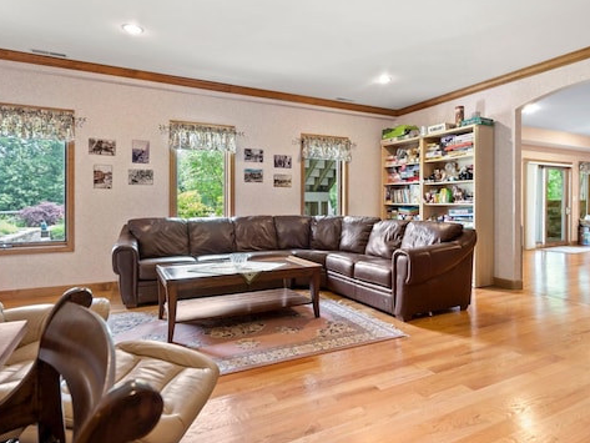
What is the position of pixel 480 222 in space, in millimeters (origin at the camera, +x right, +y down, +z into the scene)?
(2278, 13, 4587)

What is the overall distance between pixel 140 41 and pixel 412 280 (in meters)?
3.40

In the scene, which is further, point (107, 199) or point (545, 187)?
point (545, 187)

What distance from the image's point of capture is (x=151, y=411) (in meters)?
0.53

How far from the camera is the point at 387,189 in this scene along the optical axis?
6376 millimetres

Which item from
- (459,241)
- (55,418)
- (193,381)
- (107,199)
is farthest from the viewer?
(107,199)

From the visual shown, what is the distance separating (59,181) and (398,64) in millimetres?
4074

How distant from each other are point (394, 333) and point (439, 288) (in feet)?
2.50

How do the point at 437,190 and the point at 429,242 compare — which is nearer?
the point at 429,242

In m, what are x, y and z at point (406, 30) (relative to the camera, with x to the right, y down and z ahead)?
(1.00, -1.72, 3.36)

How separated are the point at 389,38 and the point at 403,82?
1420 millimetres

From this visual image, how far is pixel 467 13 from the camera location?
9.86 ft

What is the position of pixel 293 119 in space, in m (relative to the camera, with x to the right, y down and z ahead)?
(-0.01, -1.51, 5.62)

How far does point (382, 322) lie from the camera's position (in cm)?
334

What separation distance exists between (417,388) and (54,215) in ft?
14.0

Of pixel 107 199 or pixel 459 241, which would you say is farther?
pixel 107 199

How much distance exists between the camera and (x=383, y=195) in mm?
6336

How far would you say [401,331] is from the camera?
3.13m

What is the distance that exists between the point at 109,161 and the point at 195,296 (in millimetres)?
1986

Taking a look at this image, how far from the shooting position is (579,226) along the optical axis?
29.2 ft

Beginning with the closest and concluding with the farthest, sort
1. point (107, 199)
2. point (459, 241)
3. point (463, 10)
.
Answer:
1. point (463, 10)
2. point (459, 241)
3. point (107, 199)

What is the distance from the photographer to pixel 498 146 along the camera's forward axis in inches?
181

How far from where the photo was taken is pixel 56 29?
11.4ft
